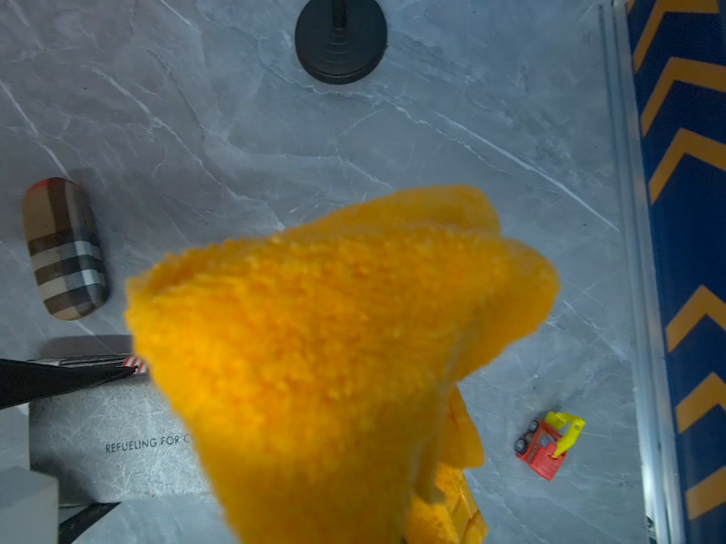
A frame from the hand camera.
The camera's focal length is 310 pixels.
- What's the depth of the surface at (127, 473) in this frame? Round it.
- 7 in
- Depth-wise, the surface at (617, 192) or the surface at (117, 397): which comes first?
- the surface at (117, 397)
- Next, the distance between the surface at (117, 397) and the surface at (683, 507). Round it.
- 22 in
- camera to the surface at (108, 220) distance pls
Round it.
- 14 in
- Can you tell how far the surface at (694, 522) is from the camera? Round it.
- 14 in
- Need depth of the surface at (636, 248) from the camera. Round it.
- 15 in
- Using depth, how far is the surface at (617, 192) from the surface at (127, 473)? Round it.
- 20 in
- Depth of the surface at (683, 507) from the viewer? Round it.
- 15 in
